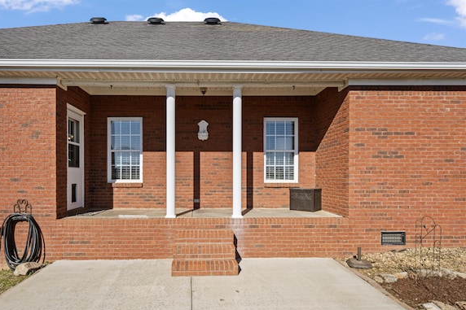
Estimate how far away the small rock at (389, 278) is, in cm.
516.2
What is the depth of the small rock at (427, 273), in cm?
530.5
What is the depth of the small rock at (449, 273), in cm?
525.0
